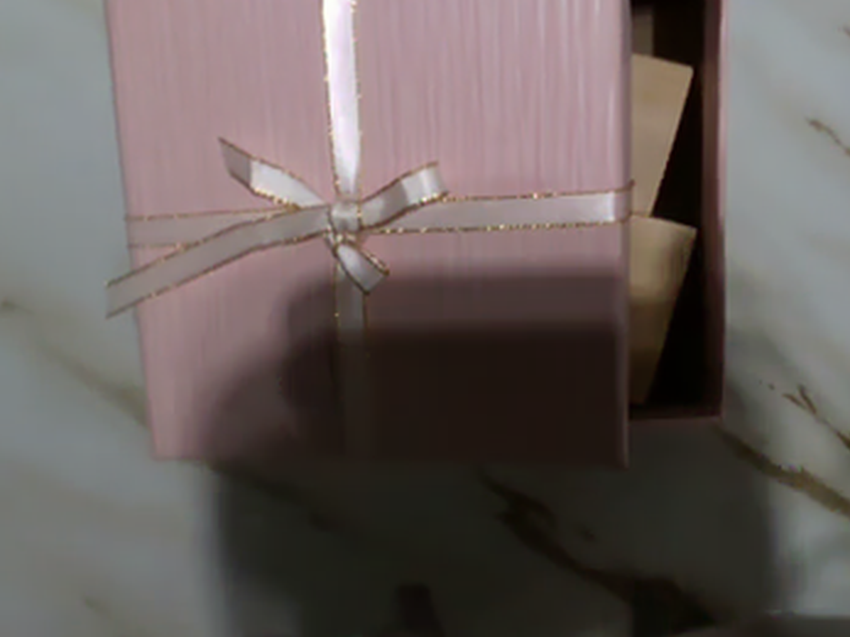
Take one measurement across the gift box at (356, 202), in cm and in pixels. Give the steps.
Actual span: about 15.0 cm
Opposite edges: (129, 206), (636, 198)
Apparent span = sqrt((636 - 129)^2 + (206 - 198)^2) = 507 px
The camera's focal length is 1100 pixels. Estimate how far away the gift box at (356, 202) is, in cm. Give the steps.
Distance = focal length * actual span / apparent span = 1100 * 15.0 / 507 = 32.5 cm
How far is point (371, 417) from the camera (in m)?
0.337
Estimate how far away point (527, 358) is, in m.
0.324
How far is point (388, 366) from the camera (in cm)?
33.2
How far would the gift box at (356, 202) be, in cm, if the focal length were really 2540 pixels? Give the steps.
Distance = focal length * actual span / apparent span = 2540 * 15.0 / 507 = 75.1 cm
